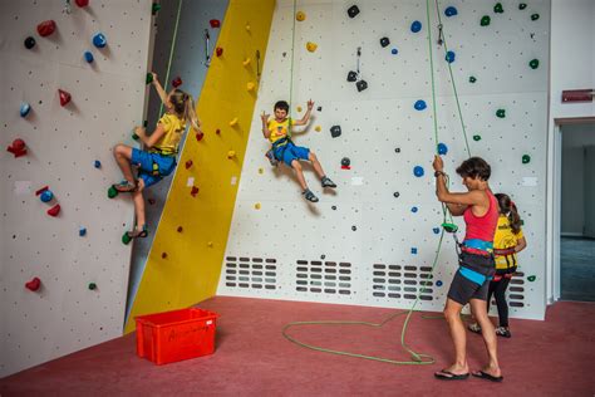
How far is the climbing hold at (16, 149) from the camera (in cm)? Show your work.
Endpoints: (6, 148), (27, 148)
True span ≈ 10.9 cm
Span in the image = 27 - 6 = 21 px
Focal length ≈ 510 px
Distance = focal length * true span / span in the image = 510 * 10.9 / 21 = 264.7 cm
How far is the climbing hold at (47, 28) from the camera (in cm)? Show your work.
Endpoints: (36, 28), (56, 28)
True span ≈ 10.8 cm
Span in the image = 56 - 36 = 20 px
Distance = focal length * true span / span in the image = 510 * 10.8 / 20 = 275.4 cm
